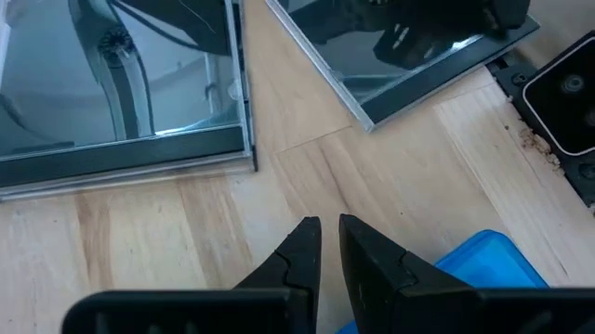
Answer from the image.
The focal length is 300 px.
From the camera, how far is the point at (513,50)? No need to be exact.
0.18 m.

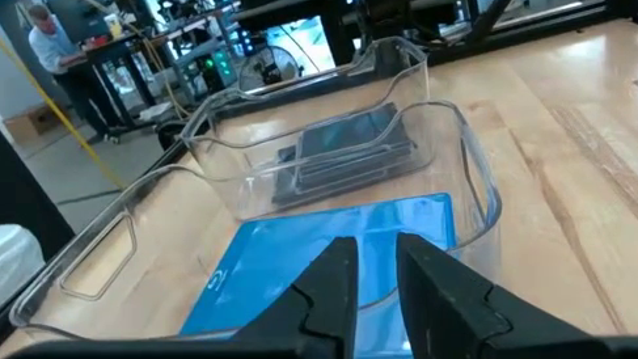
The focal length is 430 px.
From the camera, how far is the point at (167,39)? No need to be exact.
4.09 m.

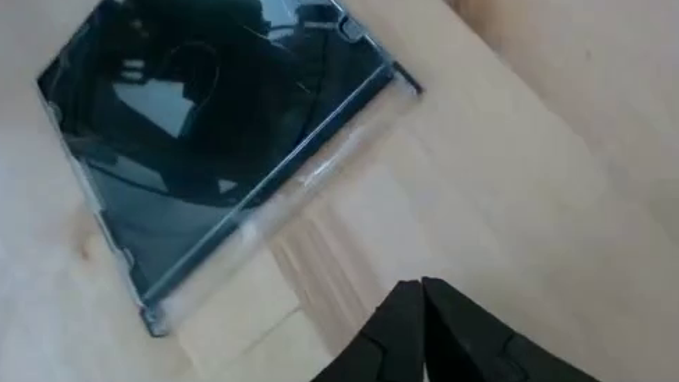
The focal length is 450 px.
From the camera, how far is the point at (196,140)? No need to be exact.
0.18 m.

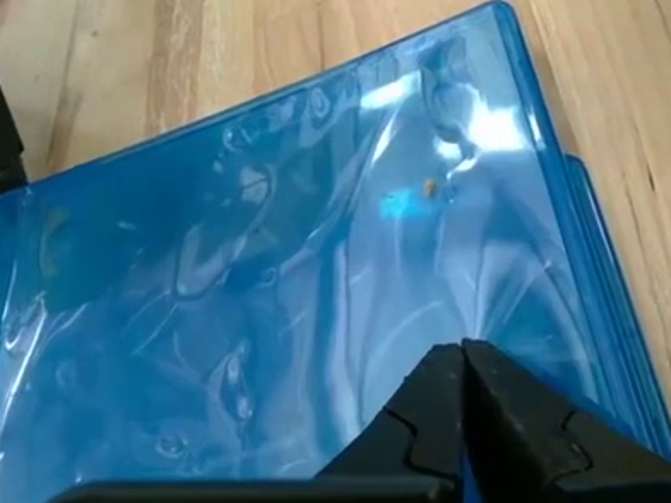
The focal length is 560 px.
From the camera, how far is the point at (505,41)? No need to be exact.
0.13 m.

